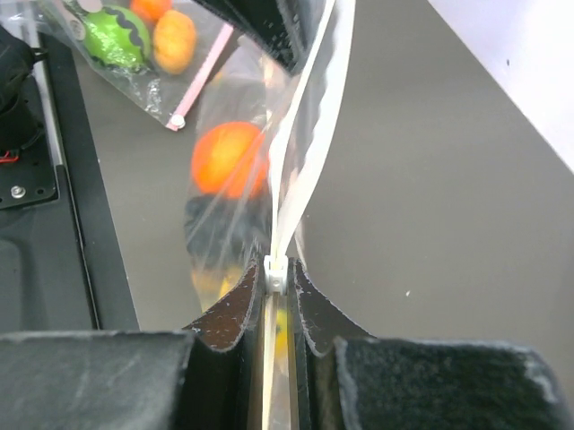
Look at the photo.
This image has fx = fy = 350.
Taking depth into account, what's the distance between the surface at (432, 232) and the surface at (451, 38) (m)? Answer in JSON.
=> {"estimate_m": 0.459}
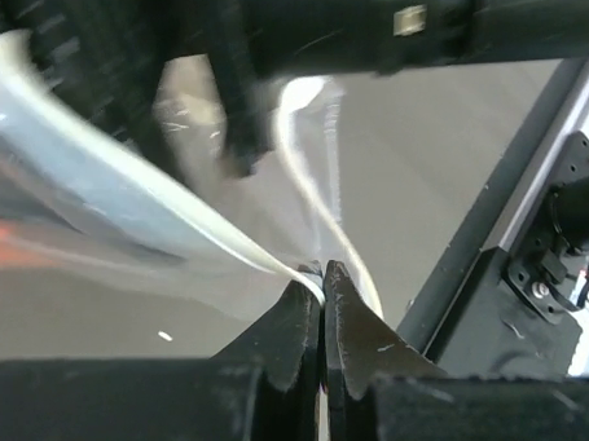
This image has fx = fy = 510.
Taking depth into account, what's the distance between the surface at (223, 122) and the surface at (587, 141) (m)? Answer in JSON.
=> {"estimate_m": 0.473}
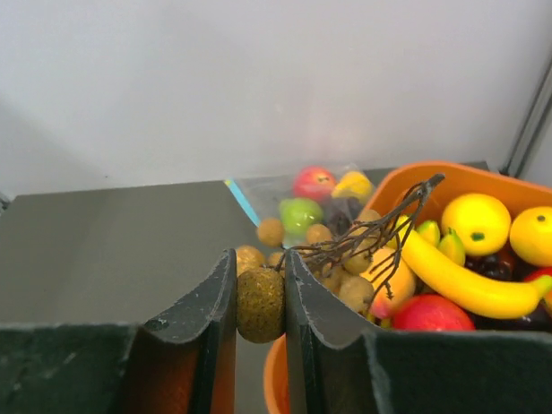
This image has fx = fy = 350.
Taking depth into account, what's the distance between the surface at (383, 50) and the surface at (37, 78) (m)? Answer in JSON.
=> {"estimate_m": 0.609}
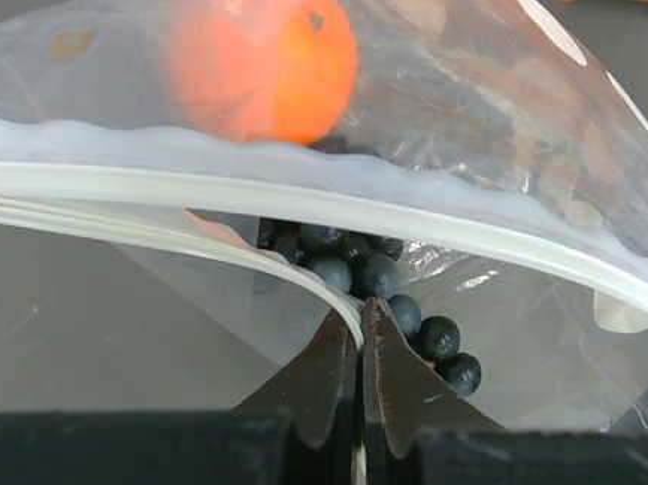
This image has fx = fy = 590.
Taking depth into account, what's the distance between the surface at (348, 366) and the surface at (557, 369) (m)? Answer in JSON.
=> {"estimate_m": 0.249}
